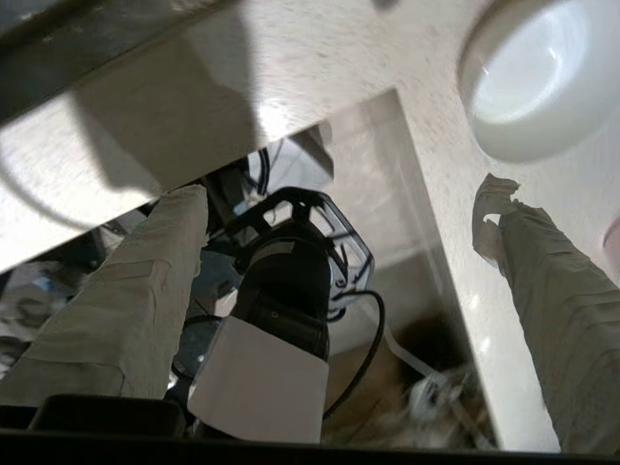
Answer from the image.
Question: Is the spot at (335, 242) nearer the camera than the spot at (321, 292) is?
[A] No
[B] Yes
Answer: A

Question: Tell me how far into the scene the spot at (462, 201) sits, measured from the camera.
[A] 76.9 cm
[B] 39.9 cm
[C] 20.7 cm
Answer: B

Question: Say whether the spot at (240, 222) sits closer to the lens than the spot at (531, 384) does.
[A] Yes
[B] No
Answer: A

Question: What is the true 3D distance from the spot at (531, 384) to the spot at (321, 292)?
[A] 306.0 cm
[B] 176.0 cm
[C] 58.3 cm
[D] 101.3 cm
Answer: C

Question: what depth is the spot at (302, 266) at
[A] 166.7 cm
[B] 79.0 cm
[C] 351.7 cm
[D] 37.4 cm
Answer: D

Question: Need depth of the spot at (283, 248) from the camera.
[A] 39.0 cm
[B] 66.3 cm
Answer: A

